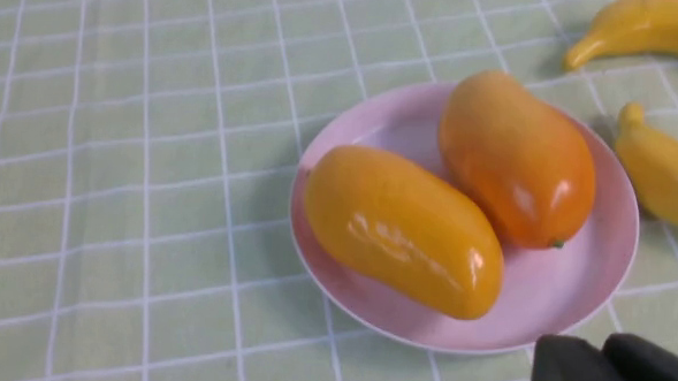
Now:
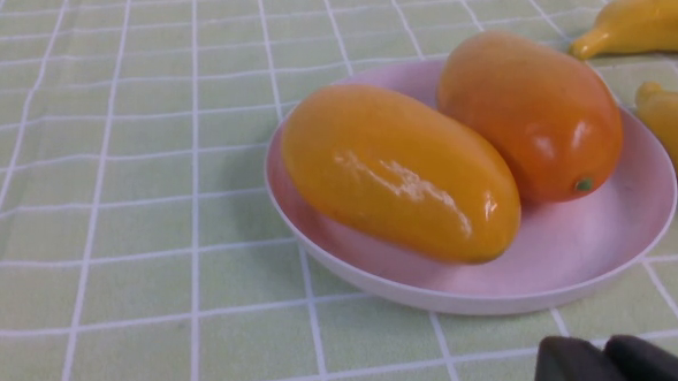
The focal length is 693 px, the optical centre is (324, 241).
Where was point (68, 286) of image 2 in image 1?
[134, 324]
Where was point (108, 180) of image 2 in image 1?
[153, 212]
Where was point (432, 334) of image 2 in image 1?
[429, 370]
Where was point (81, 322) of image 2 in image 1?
[149, 360]
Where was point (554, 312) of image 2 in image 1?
[528, 348]
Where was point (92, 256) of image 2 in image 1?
[150, 294]
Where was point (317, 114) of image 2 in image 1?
[332, 183]
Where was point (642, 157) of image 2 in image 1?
[615, 194]
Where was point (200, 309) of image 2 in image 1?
[243, 346]
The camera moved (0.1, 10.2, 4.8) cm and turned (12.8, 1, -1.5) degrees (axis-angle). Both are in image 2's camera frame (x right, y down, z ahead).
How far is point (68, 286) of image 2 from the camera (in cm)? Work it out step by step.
In image 1: (134, 324)
Lens distortion: small
Corrected for the turn = (134, 324) rotated by (-12.8, -1, 1.5) degrees = (106, 483)
Shift in y = 483 - 286 = 197 px
Pixels from centre = 483 - 241 = 242 px
Depth = (focal length × move down - pixels from centre × move ahead) / shift = (693 × 10.2 - 242 × 4.8) / 197 = (7068.6 - 1161.6) / 197 = 5907 / 197 = 30.0 cm
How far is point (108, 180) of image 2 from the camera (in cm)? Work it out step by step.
In image 1: (153, 212)
Lens distortion: small
Corrected for the turn = (153, 212) rotated by (-12.8, -1, 1.5) degrees = (136, 364)
Shift in y = 364 - 180 = 184 px
Pixels from centre = 364 - 241 = 123 px
Depth = (focal length × move down - pixels from centre × move ahead) / shift = (693 × 10.2 - 123 × 4.8) / 184 = (7068.6 - 590.4) / 184 = 6478.2 / 184 = 35.2 cm
